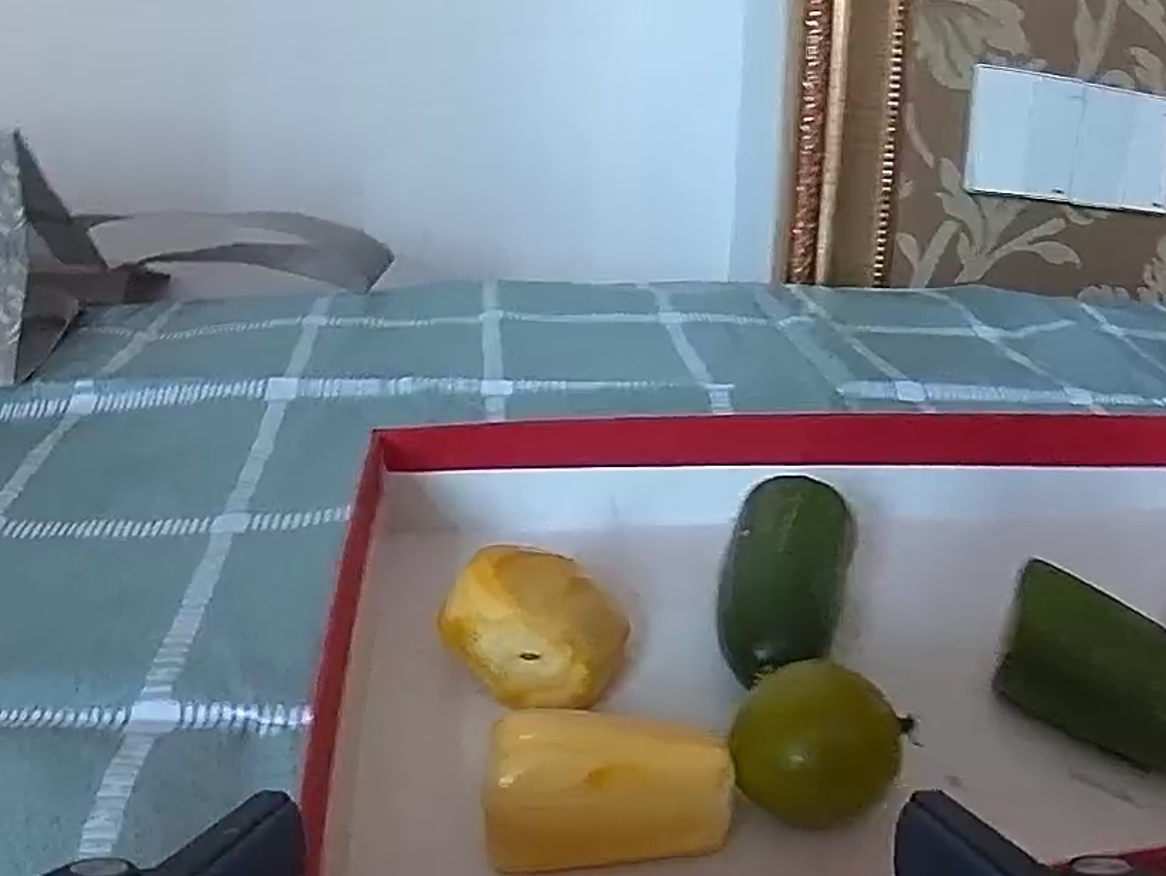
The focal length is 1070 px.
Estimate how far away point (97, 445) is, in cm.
38.3
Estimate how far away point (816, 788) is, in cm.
20.3
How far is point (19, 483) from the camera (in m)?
0.352
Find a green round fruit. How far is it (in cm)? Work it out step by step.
Pixel: (814, 731)
Endpoints: (769, 812), (861, 677)
Size in the image = sqrt((861 - 769)^2 + (812 - 677)^2) = 163 px
Physical size ≈ 3.3 cm
Depth = focal length * physical size / size in the image = 1070 * 3.3 / 163 = 21.7 cm
